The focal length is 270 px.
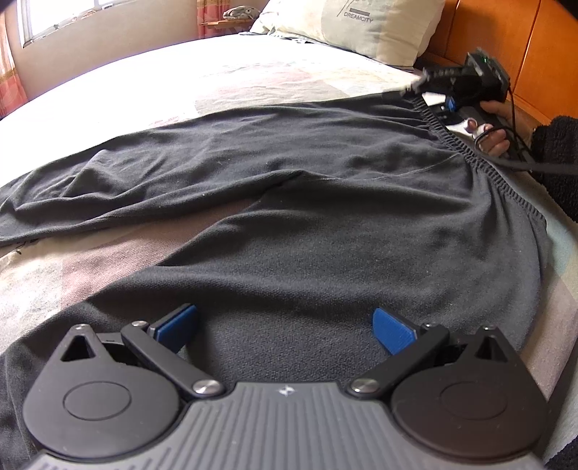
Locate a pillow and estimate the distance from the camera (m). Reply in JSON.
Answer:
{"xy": [368, 21], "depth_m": 0.560}

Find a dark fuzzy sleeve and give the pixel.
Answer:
(556, 144)

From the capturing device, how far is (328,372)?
0.127 meters

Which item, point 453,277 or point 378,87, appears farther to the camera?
point 378,87

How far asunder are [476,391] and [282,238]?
0.149 meters

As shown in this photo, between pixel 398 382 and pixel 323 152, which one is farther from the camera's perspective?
pixel 323 152

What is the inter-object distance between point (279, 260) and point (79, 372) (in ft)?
0.435

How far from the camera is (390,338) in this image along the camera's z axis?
117 mm

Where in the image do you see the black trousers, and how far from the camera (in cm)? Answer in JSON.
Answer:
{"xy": [325, 216], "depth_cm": 19.5}

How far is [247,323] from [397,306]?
0.297 ft

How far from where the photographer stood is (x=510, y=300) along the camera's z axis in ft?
0.508

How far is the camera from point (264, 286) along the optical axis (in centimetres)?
15.5

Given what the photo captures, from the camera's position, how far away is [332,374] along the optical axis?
126 millimetres

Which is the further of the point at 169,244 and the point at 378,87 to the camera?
the point at 378,87

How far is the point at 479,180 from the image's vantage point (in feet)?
0.799

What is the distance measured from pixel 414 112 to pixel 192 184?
32.2cm

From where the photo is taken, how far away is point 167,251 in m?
0.174

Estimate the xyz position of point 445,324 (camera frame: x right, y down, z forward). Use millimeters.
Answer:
(101, 51, 145)

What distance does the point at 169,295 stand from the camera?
0.146 m

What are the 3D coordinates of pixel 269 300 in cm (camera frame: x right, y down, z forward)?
(-1.0, 3.2, 15.1)

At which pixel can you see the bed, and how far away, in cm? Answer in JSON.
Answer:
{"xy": [252, 75], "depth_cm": 44.0}
